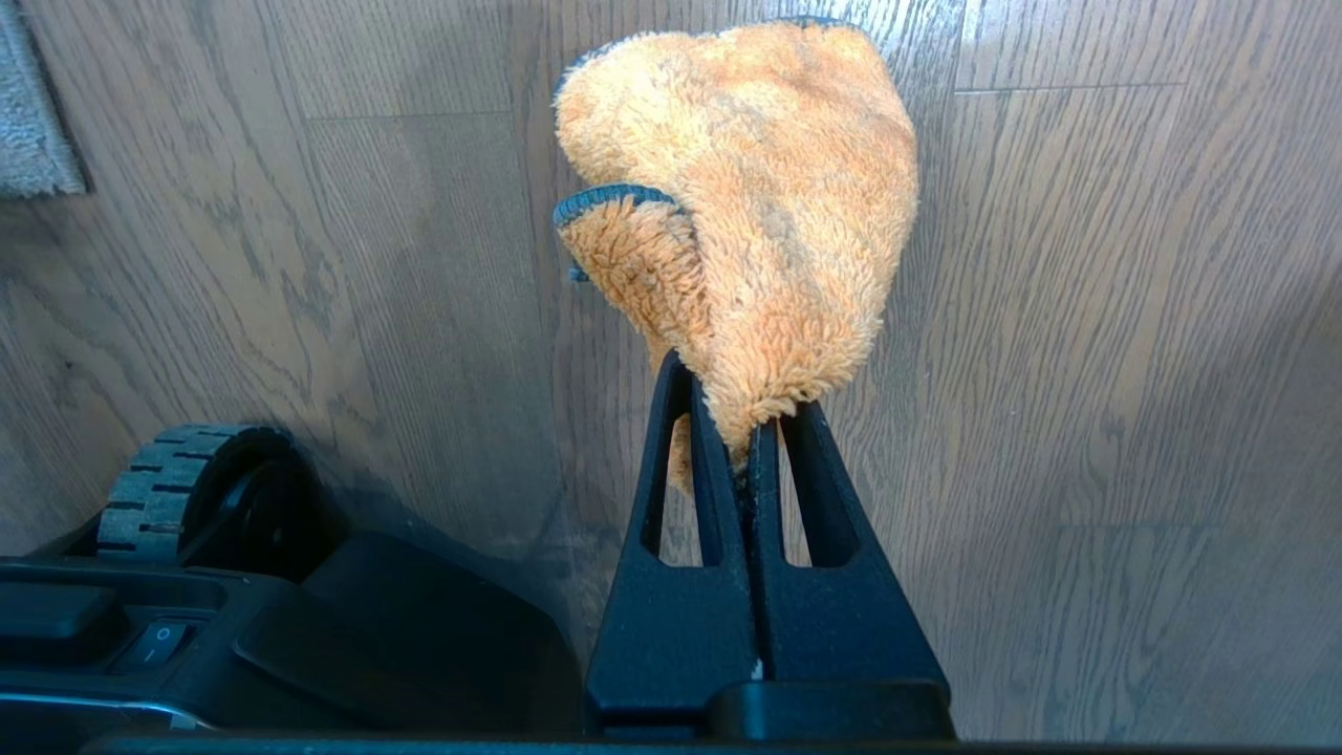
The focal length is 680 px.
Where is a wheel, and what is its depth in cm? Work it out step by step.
Position in the image: (212, 501)
Endpoints: (113, 484), (318, 506)
Apparent size = sqrt((318 - 113)**2 + (506 - 484)**2) = 206 px
Physical size ~ 13.2 cm
Distance = focal length * physical size / apparent size = 680 * 13.2 / 206 = 43.6 cm
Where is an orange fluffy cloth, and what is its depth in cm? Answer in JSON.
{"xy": [738, 129], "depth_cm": 16.0}
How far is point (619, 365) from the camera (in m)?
0.46
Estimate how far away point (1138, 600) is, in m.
0.54
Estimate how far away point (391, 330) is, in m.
0.45
